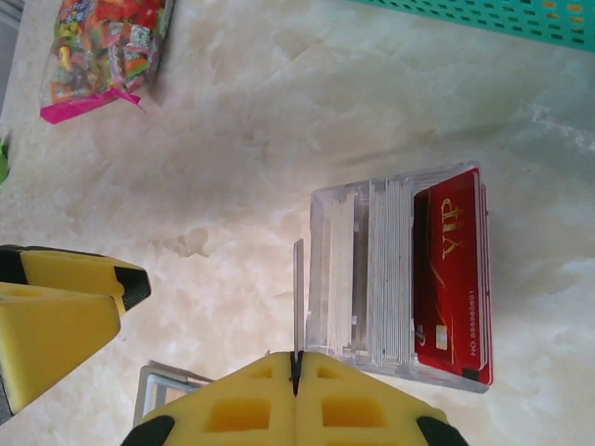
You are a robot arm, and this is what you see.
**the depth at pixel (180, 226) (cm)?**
About 36.8cm

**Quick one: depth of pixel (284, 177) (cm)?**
About 31.3cm

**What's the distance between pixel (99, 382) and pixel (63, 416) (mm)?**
About 73mm

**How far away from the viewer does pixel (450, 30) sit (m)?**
About 0.262m

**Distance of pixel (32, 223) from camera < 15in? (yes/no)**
No

